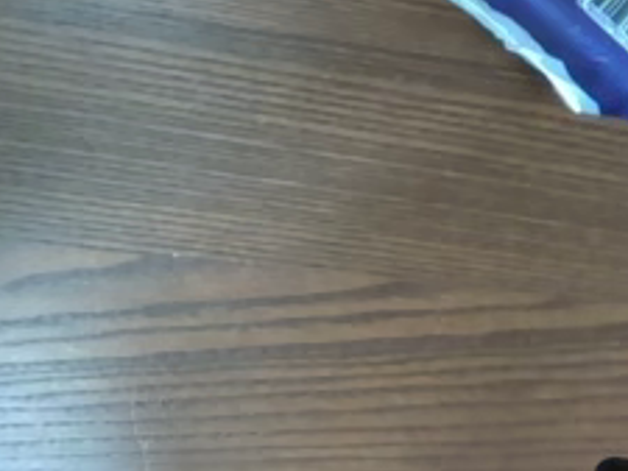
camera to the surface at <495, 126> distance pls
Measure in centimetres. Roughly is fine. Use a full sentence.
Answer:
From where the picture was taken, the surface at <495, 126> is about 38 centimetres away.
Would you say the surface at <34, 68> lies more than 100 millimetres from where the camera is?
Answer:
Yes.
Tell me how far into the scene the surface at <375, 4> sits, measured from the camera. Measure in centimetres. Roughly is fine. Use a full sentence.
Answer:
The camera sees the surface at <375, 4> at a depth of 34 centimetres.
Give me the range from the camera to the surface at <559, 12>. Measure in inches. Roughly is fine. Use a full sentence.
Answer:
In this image, the depth of the surface at <559, 12> is roughly 12 inches.
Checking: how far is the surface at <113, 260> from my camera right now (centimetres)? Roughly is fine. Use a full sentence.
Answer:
The surface at <113, 260> appears at a camera distance of 34 centimetres.
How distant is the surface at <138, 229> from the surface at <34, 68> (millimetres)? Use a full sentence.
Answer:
The surface at <34, 68> and the surface at <138, 229> sit about 73 millimetres from each other.
